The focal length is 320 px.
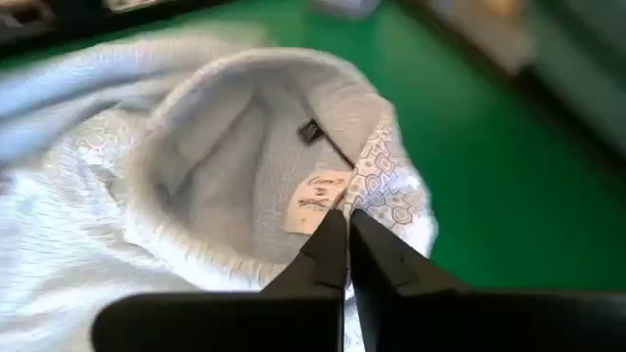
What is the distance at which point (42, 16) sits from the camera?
0.312m

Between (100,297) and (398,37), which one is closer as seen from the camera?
(100,297)

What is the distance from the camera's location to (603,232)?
0.246 m

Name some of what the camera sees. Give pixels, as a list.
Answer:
- collar (377, 186)
- neck label (315, 199)

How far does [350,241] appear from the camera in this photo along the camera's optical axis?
8.9cm

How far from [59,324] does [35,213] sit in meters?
0.079

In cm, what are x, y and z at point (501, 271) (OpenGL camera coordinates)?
(13.6, -6.8, -22.7)

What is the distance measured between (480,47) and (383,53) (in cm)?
11.2

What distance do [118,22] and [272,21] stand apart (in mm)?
173

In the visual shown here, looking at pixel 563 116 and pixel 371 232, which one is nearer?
pixel 371 232

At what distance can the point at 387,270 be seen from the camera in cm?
6.6

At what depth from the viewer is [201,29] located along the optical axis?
0.370 m

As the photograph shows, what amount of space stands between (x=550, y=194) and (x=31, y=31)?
508 mm

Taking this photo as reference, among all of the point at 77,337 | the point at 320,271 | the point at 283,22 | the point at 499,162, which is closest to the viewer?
the point at 320,271

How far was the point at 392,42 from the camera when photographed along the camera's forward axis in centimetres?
36.7

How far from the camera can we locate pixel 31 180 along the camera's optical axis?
22.5cm

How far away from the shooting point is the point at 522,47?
34.7 cm

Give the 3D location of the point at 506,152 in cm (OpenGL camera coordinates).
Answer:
(17.5, 2.3, -28.6)
